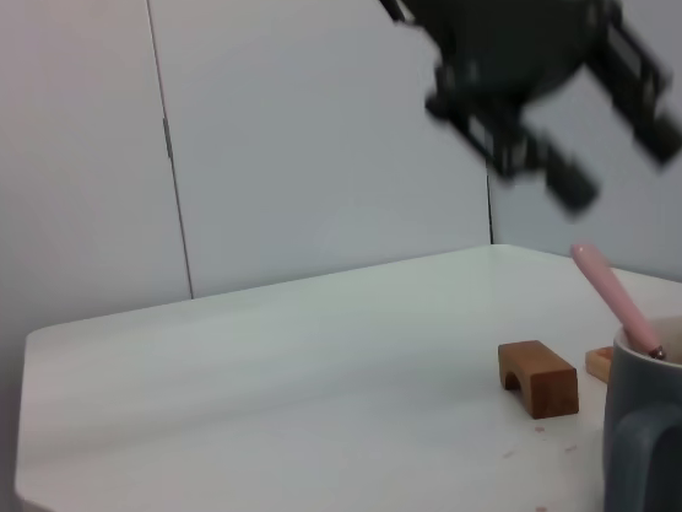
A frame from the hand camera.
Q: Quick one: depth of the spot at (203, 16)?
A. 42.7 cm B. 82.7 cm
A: B.
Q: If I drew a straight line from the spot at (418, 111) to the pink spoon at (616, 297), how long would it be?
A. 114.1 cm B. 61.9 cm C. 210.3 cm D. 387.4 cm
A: B.
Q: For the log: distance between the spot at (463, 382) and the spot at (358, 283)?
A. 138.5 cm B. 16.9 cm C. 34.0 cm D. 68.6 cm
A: C.
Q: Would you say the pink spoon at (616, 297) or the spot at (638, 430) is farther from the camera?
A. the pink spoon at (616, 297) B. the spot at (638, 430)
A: A.
